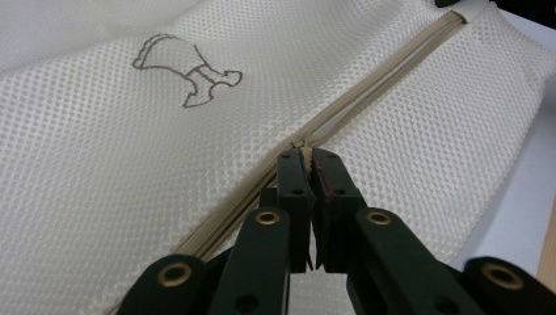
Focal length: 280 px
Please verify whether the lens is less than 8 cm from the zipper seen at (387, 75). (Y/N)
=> N
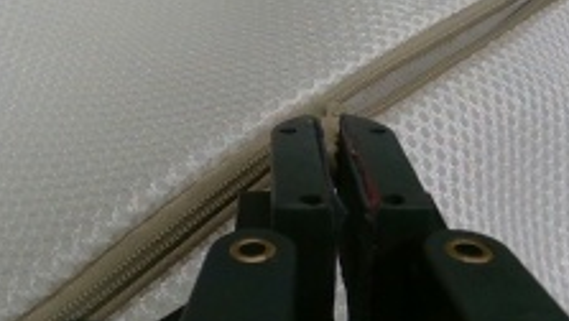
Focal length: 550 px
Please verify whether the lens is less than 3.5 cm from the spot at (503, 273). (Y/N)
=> N
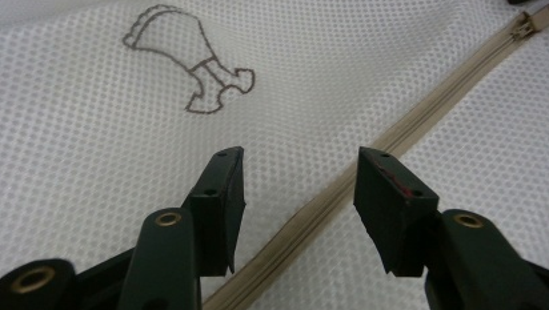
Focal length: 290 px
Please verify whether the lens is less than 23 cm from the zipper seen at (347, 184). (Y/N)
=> Y
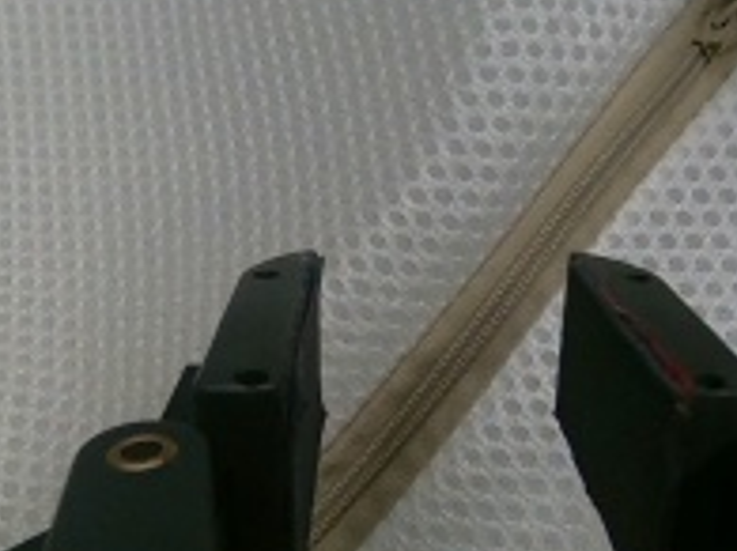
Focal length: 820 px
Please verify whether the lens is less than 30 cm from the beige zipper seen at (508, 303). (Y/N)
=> Y
